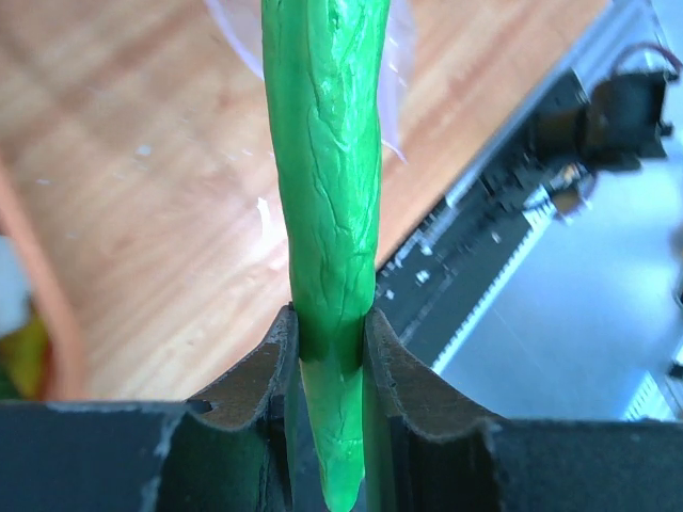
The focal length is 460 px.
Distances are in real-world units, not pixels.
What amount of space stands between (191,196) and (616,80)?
1.300 ft

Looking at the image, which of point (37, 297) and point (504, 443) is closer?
point (504, 443)

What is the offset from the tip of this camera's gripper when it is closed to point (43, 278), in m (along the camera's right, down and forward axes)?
(-0.112, -0.010, 0.026)

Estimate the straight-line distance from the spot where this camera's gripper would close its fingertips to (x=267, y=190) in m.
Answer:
0.26

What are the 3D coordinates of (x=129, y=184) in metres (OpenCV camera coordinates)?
(-0.157, -0.053, 0.339)

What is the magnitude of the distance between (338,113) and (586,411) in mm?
671

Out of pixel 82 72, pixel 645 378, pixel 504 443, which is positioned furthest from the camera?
pixel 645 378

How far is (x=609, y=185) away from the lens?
623 mm

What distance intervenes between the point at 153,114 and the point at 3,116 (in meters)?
0.09

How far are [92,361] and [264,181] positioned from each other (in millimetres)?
191

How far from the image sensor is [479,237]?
51.2 cm

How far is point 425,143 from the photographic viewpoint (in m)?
0.47

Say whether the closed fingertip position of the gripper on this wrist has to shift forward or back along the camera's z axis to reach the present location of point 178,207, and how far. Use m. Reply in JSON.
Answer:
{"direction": "forward", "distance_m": 0.208}

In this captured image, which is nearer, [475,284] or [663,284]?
[475,284]

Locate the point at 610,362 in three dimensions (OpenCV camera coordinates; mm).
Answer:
(383, 151, 651)

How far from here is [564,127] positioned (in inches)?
19.40

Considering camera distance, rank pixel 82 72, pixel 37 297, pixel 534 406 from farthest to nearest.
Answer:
pixel 534 406
pixel 82 72
pixel 37 297

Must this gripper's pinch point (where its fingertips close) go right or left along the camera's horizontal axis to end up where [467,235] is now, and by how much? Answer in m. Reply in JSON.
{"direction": "right", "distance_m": 0.140}

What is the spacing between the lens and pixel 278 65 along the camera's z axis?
0.336ft

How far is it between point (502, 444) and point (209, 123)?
0.37m

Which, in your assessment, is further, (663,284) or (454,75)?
(663,284)

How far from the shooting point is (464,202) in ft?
1.65

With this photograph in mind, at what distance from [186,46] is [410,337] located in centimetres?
33.1

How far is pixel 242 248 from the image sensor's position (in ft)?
1.26

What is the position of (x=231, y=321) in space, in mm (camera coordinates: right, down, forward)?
(-92, 55, 384)

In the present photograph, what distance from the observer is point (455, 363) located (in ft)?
1.66

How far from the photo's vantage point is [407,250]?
46.9 centimetres
